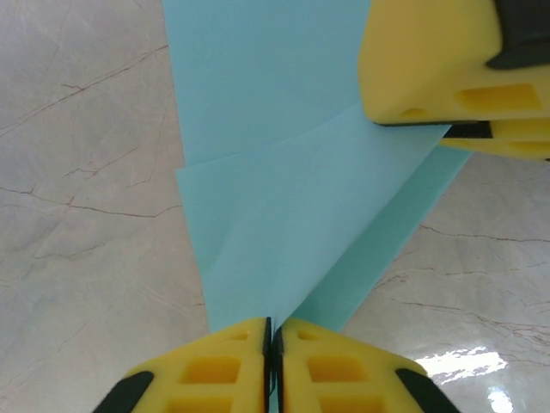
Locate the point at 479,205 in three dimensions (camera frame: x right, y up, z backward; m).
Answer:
(0.064, 0.001, -0.103)

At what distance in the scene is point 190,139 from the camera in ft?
0.365

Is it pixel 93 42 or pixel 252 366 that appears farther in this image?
pixel 93 42

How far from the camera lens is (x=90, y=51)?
11.5 cm

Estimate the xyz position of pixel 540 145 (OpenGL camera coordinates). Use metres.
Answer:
(0.058, 0.013, -0.071)

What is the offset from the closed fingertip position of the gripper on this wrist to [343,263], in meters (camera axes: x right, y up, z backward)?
(0.022, 0.018, -0.013)

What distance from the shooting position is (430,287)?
0.103 m

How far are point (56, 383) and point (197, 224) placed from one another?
72mm

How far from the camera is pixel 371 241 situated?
10.5 cm

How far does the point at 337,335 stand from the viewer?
77 mm

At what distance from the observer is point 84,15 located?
0.381 feet

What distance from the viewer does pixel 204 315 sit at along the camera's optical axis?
4.26 inches

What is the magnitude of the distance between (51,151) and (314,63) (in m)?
0.094

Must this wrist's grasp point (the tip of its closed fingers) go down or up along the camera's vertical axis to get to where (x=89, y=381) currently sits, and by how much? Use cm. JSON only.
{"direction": "down", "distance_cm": 2.2}

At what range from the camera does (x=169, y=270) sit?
11.0 cm

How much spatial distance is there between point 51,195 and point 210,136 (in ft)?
0.192

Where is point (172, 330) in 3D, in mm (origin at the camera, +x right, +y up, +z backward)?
(-32, -40, -109)

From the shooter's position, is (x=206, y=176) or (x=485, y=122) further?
(x=206, y=176)

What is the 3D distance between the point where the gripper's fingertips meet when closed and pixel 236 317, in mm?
18

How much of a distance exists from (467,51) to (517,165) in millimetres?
85

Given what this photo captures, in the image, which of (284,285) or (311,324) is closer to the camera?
(311,324)

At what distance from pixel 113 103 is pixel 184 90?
2.5 cm

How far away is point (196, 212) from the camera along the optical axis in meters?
0.110

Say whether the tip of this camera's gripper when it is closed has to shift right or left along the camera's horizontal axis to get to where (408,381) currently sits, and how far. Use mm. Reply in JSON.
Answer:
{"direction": "right", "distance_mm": 24}

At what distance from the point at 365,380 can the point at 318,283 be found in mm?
45
